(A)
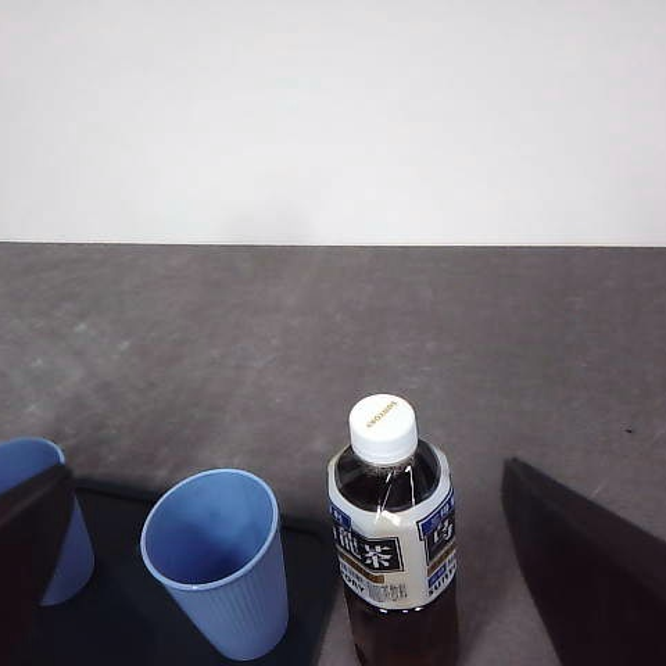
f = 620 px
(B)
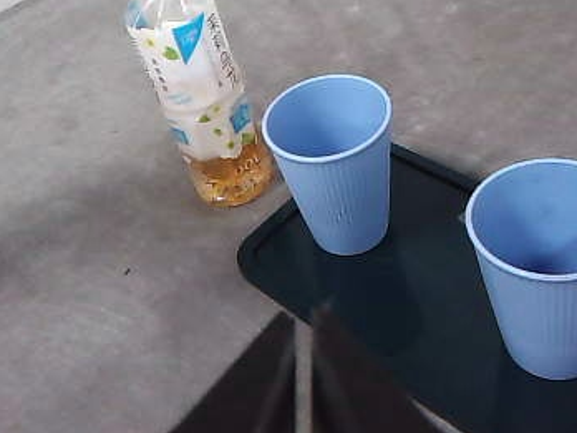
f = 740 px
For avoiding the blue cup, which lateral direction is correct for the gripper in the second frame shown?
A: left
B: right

A

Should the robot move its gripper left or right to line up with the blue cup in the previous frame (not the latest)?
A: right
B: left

B

